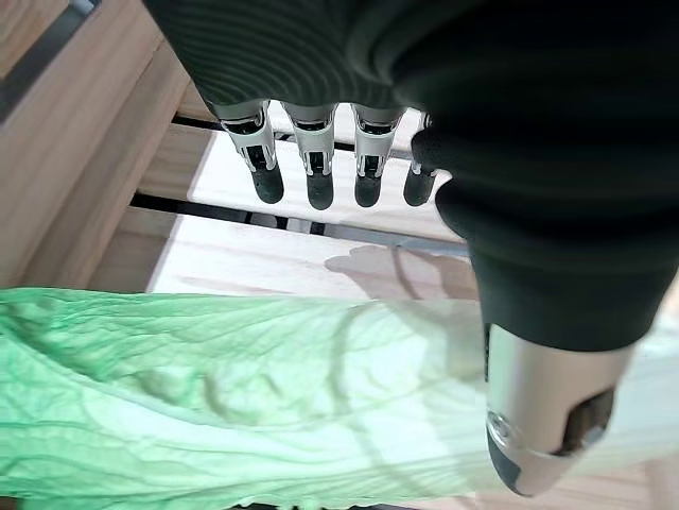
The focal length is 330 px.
(1) How far off is the spot at (x=508, y=339) from whoever took this picture?
1: 129 millimeters
2: 31 millimeters
3: 80 millimeters
4: 50 millimeters
Solution: 3
(2) Say the depth of the spot at (x=172, y=303).
1: 131 millimeters
2: 270 millimeters
3: 188 millimeters
Solution: 3
(3) I want to know how far the spot at (x=97, y=337) is from the camera.
1: 301 millimeters
2: 167 millimeters
Solution: 2
(4) 110 millimeters — is the spot at (x=317, y=336) closer than that to the camera?
1: Yes
2: No
Solution: 2
(5) between the spot at (x=212, y=32) and the spot at (x=93, y=142) which is further from camera
1: the spot at (x=93, y=142)
2: the spot at (x=212, y=32)
Solution: 1
(6) Depth estimate for the spot at (x=393, y=95), please.
1: 72 millimeters
2: 118 millimeters
Solution: 1
(7) How long would a straight line from the spot at (x=317, y=336) to the spot at (x=393, y=95) be?
1: 192 millimeters
2: 88 millimeters
3: 130 millimeters
Solution: 3
(8) Please determine how far apart the spot at (x=97, y=337) and the spot at (x=212, y=32) are.
1: 162 millimeters
2: 98 millimeters
Solution: 1
